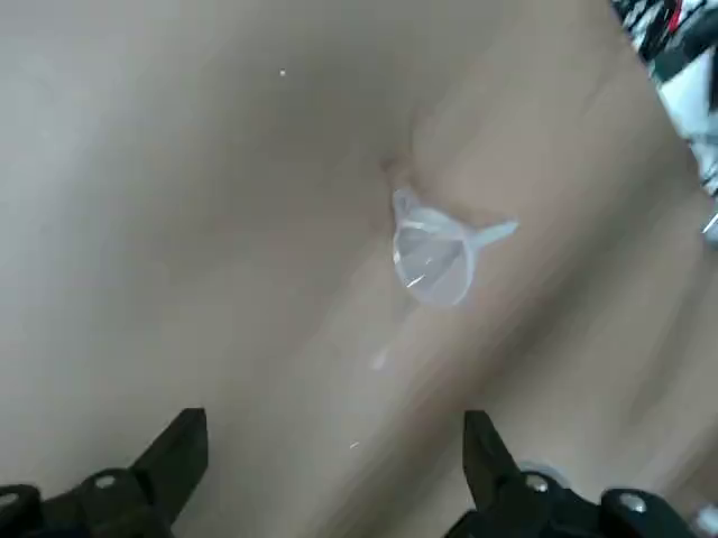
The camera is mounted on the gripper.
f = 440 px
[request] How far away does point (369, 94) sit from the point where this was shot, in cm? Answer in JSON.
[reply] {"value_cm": 34.3}
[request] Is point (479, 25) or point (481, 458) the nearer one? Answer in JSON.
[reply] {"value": "point (481, 458)"}
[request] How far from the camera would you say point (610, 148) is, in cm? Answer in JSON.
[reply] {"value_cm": 45.8}
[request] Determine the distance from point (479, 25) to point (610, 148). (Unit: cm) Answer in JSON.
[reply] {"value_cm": 20.8}
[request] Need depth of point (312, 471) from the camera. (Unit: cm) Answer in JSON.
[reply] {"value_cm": 46.2}
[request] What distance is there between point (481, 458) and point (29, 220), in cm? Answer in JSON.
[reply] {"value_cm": 31.8}
